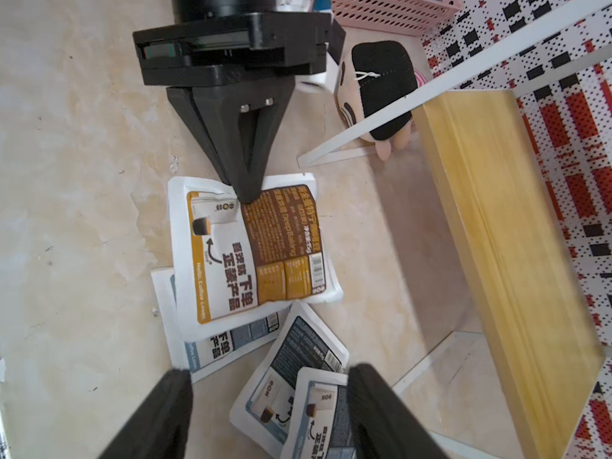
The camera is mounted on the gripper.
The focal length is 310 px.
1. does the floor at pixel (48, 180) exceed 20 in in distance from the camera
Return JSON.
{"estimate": false}
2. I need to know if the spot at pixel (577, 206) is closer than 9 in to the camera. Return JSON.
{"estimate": false}
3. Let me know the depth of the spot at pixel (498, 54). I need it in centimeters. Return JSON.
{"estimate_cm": 21.1}
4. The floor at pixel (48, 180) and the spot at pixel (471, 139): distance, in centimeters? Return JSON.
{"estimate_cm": 36.2}
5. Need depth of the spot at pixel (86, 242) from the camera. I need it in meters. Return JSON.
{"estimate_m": 0.234}
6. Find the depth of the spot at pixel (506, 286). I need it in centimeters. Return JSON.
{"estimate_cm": 28.9}
